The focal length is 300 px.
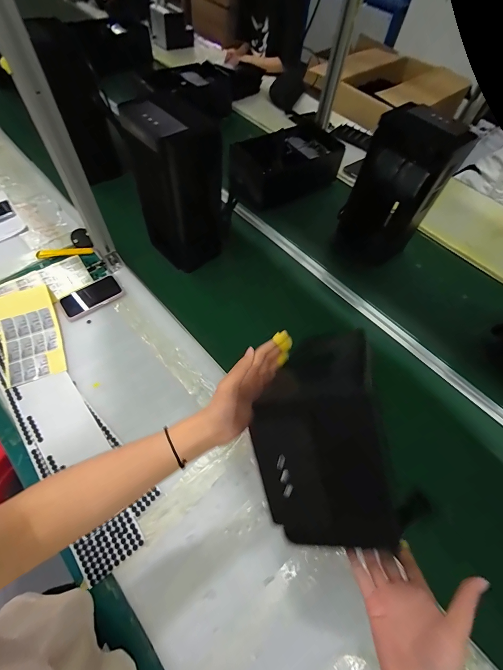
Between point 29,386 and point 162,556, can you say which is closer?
point 162,556

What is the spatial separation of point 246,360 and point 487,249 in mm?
1121

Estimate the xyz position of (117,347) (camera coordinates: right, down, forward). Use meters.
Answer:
(-0.319, 0.029, 0.716)

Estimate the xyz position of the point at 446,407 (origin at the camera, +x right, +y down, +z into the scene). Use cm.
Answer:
(53.8, 19.9, 82.9)

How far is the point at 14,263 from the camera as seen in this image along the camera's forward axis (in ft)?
2.69

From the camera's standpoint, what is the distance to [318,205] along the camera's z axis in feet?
3.72

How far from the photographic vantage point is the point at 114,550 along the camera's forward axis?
1.731 feet

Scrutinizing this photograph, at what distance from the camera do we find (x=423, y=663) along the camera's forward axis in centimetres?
27.9

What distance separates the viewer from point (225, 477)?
1.948 ft

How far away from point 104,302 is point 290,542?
26.27 inches

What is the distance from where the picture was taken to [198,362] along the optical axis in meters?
0.69

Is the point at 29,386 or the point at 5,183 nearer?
the point at 29,386

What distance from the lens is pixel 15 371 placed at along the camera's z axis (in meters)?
0.66

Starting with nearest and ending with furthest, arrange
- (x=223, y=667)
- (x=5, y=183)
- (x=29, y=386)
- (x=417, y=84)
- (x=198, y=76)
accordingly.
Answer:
(x=223, y=667) < (x=29, y=386) < (x=5, y=183) < (x=198, y=76) < (x=417, y=84)

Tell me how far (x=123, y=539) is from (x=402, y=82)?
2.08m

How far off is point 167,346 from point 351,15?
3.414 feet

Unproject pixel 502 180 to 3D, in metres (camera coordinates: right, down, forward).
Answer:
(0.972, -0.596, 1.164)

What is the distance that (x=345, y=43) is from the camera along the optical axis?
2.917 ft

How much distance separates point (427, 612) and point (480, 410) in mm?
630

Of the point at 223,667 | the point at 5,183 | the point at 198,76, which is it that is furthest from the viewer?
the point at 198,76

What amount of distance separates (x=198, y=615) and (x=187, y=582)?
0.05m

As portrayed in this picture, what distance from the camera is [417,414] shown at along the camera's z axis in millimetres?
870

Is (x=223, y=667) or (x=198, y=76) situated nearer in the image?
(x=223, y=667)
